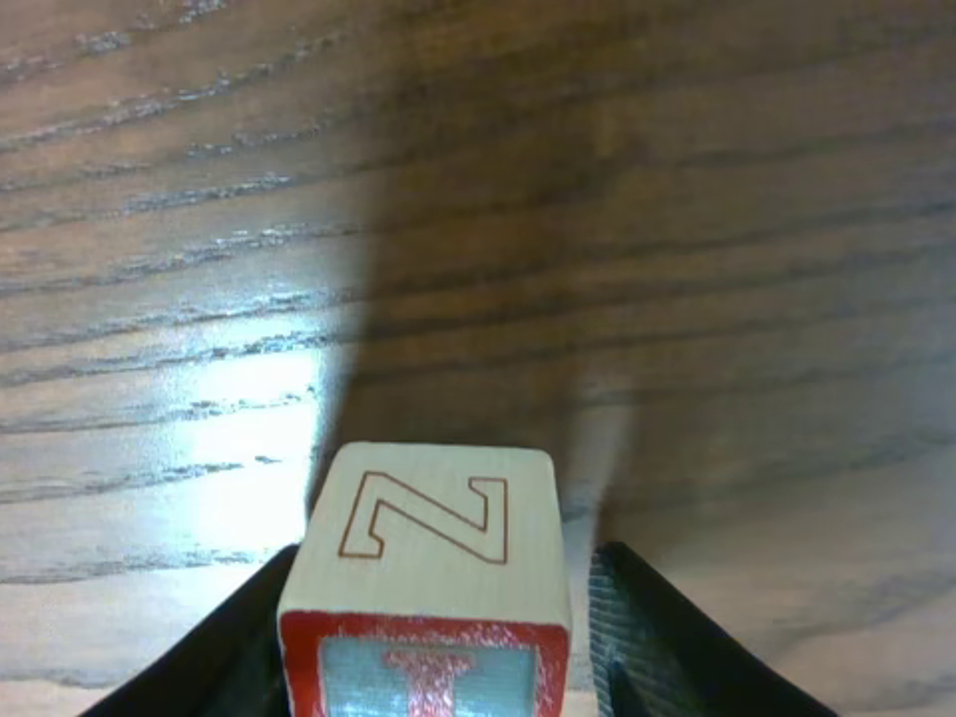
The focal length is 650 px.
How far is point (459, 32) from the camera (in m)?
0.066
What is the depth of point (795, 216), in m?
0.072
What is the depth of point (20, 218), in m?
0.078
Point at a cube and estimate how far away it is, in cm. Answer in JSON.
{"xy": [425, 598], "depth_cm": 6.5}
